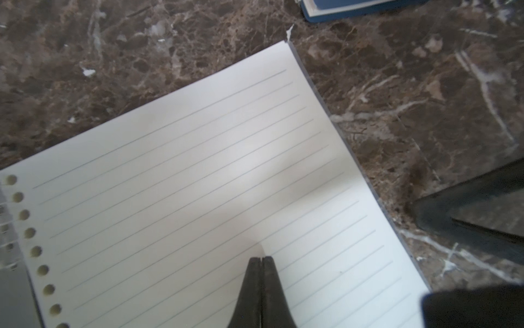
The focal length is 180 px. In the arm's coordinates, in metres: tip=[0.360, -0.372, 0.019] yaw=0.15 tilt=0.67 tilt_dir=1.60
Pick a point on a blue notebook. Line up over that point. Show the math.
Blue notebook: pixel (321, 10)
Where the gripper would land: (259, 262)
Offset right in the picture ≈ 0.044 m
Offset up in the picture ≈ 0.153 m
Picture right, in the arm's axes = (cos(yaw), sin(yaw)) = (cos(0.15), sin(0.15)) = (0.989, 0.149)
Picture up, in the arm's axes = (-sin(yaw), cos(yaw)) = (-0.149, 0.989)
Move = offset right × picture right + offset up × picture up = 0.044 × (0.989, 0.149) + 0.153 × (-0.149, 0.989) = (0.021, 0.158) m
Target = tip + move = (0.360, -0.372) + (0.021, 0.158) = (0.381, -0.214) m
Length of the move = √(0.021² + 0.158²) = 0.159 m
Already lined up (within 0.02 m)? 0.159 ≥ 0.02, so no
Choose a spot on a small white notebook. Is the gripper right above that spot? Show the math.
Small white notebook: pixel (219, 176)
Where the gripper would land: (259, 262)
Offset right in the picture ≈ -0.024 m
Offset up in the picture ≈ 0.045 m
Picture right, in the arm's axes = (cos(yaw), sin(yaw)) = (cos(0.15), sin(0.15)) = (0.989, 0.149)
Picture up, in the arm's axes = (-sin(yaw), cos(yaw)) = (-0.149, 0.989)
Move = offset right × picture right + offset up × picture up = -0.024 × (0.989, 0.149) + 0.045 × (-0.149, 0.989) = (-0.030, 0.041) m
Target = tip + move = (0.360, -0.372) + (-0.030, 0.041) = (0.330, -0.331) m
Length of the move = √((-0.030)² + 0.041²) = 0.051 m
Lined up (within 0.02 m)? 0.051 ≥ 0.02, so no
